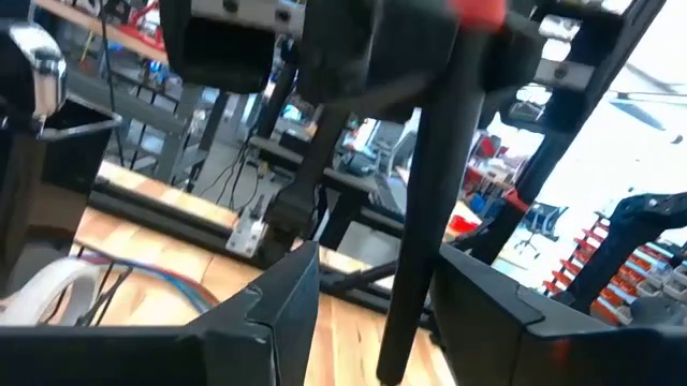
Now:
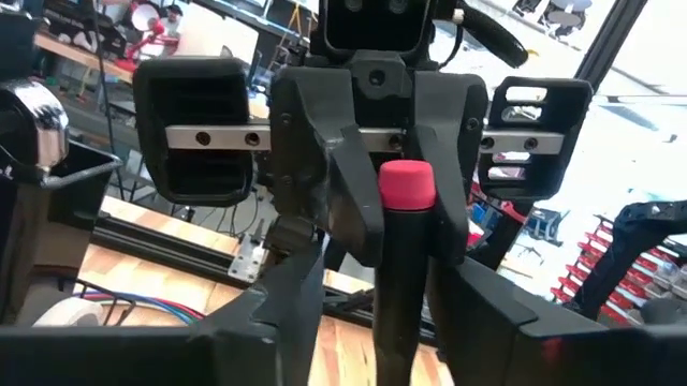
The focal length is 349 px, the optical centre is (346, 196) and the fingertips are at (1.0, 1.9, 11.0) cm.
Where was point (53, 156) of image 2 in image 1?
[49, 104]
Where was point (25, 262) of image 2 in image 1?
[20, 219]
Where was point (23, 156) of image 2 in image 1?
[18, 102]
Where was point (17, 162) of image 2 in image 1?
[13, 110]
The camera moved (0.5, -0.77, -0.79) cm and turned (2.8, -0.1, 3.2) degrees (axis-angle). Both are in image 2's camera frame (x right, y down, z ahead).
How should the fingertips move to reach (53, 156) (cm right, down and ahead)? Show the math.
Match in image 1: (49, 104)
Lens distortion: small
Corrected for the turn = (49, 104) rotated by (-2.8, 0.1, -3.2) degrees = (49, 139)
Parallax in y = 139 - 156 = -17 px
Pixels from centre = 139 - 196 = -57 px
Depth = (focal length * move down - pixels from centre * move ahead) / parallax = (349 * (-0.77) - (-57) * (-0.79)) / (-17) = (-268.73 - 45.03) / (-17) = -313.76 / (-17) = 18.5 cm
Right of the camera: about -15.8 cm
Down from the camera: about -2.2 cm
From the fingertips = (right, down, depth) - fingertips = (-15.8, -2.2, 18.5) - (1.0, 1.9, 11.0) = (-16.8, -4.1, 7.5) cm
Between the fingers? no
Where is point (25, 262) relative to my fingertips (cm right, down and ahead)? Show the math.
Match in image 1: (20, 219)
Lens distortion: small
Corrected for the turn = (20, 219) rotated by (-2.8, 0.1, -3.2) degrees = (22, 254)
Parallax in y = 254 - 262 = -8 px, too small to triangulate
Depth: about 22.9 cm
Right of the camera: about -21.4 cm
Down from the camera: about 4.4 cm
From the fingertips = (right, down, depth) - fingertips = (-21.4, 4.4, 22.9) - (1.0, 1.9, 11.0) = (-22.4, 2.5, 11.9) cm
Between the fingers? no
